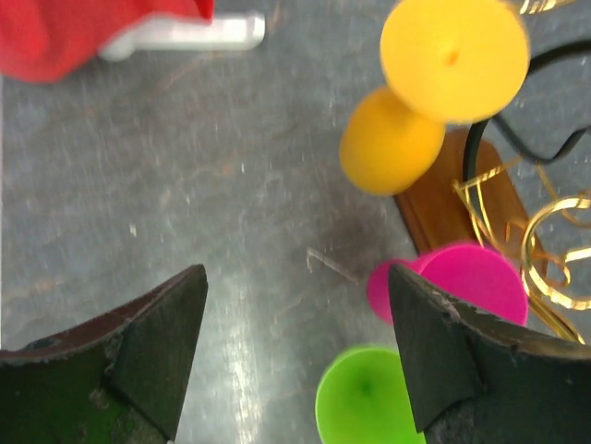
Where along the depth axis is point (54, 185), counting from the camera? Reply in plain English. 0.418 metres, roughly.
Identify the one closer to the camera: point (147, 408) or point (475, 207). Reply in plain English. Going with point (147, 408).
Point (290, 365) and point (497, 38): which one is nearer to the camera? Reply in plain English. Should be point (497, 38).
